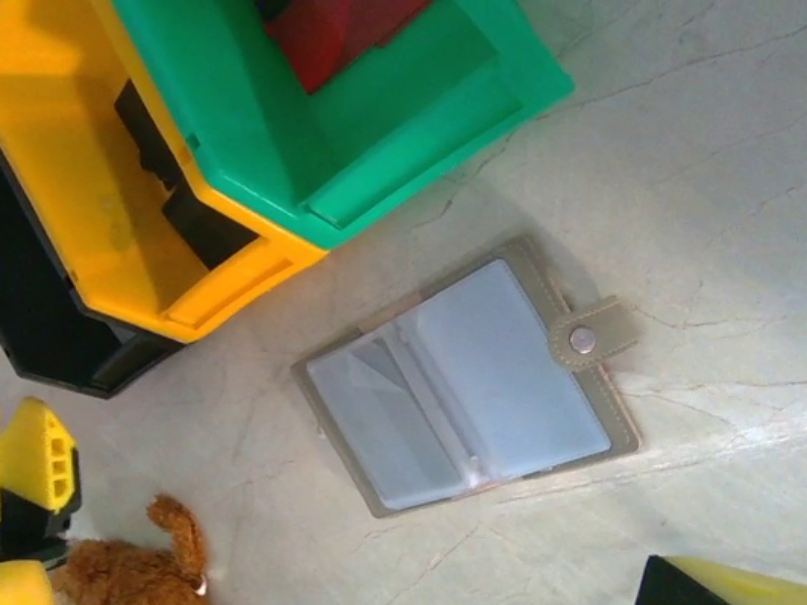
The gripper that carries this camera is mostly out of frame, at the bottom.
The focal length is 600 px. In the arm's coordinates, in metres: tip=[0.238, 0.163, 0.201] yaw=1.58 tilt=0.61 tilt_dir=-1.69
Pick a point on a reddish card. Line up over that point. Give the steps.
Reddish card: at (343, 31)
Going straight down, the gripper lands at: (609, 310)
Offset right in the picture ≈ -0.123 m
Offset up in the picture ≈ 0.105 m
Picture right, in the arm's axes = (cos(yaw), sin(yaw)) = (cos(1.58), sin(1.58)) = (-0.009, 1.000)
Picture up, in the arm's axes = (-sin(yaw), cos(yaw)) = (-1.000, -0.009)
Move = offset right · picture right + offset up · picture up = -0.123 · (-0.009, 1.000) + 0.105 · (-1.000, -0.009) = (-0.104, -0.124) m
Goal = tip + move = (0.238, 0.163) + (-0.104, -0.124) = (0.134, 0.039) m
Length of the move = √((-0.104)² + (-0.124)²) = 0.162 m
Lined up before moving (within 0.02 m)? 0.162 ≥ 0.02, so no
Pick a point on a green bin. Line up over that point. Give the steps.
Green bin: at (358, 137)
Going straight down, the gripper lands at: (609, 310)
Offset right in the picture ≈ -0.116 m
Offset up in the picture ≈ 0.062 m
Picture right, in the arm's axes = (cos(yaw), sin(yaw)) = (cos(1.58), sin(1.58)) = (-0.009, 1.000)
Picture up, in the arm's axes = (-sin(yaw), cos(yaw)) = (-1.000, -0.009)
Move = offset right · picture right + offset up · picture up = -0.116 · (-0.009, 1.000) + 0.062 · (-1.000, -0.009) = (-0.061, -0.117) m
Goal = tip + move = (0.238, 0.163) + (-0.061, -0.117) = (0.177, 0.046) m
Length of the move = √((-0.061)² + (-0.117)²) = 0.132 m
Lined up before moving (within 0.02 m)? 0.132 ≥ 0.02, so no
